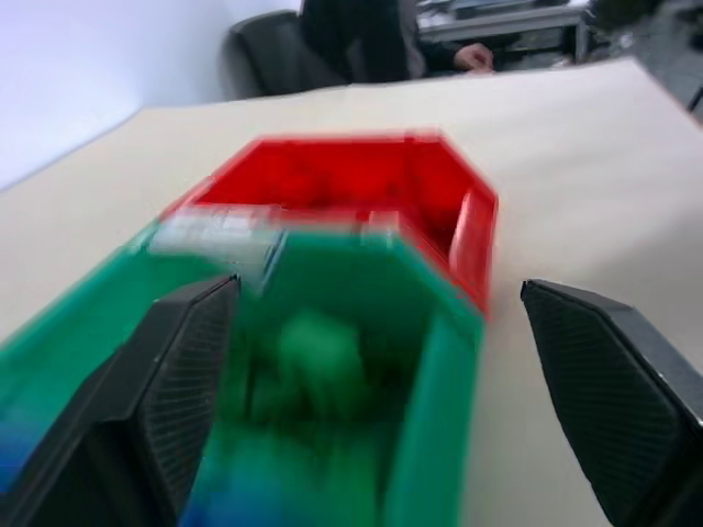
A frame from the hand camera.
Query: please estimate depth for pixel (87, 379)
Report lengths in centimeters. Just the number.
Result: 6.1
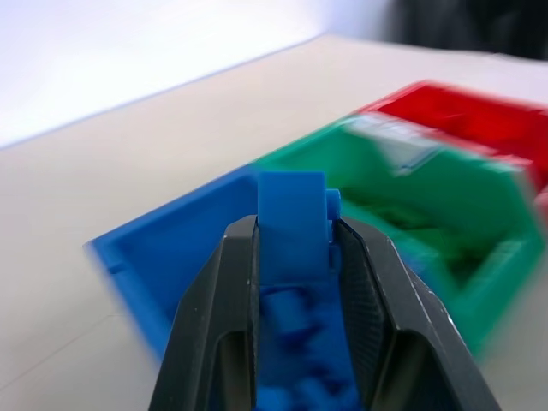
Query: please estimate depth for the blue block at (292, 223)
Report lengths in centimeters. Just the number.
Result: 9.2
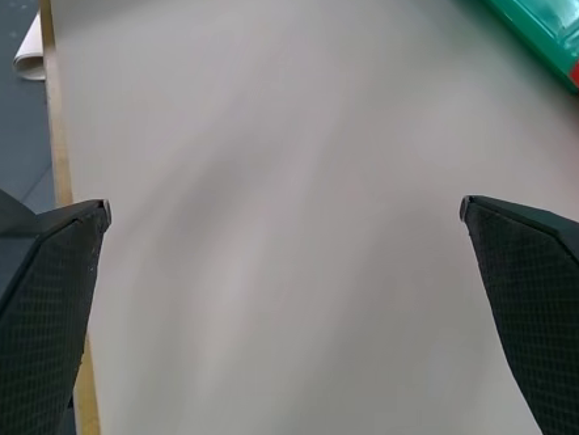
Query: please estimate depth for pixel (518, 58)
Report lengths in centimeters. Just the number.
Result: 24.3
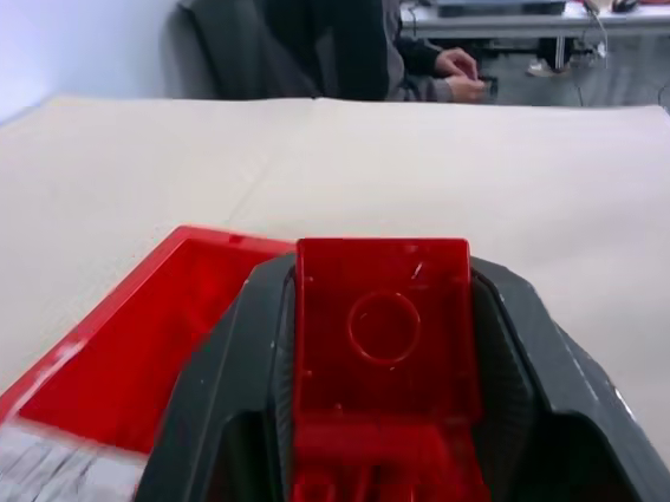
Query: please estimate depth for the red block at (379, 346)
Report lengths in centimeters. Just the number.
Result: 8.3
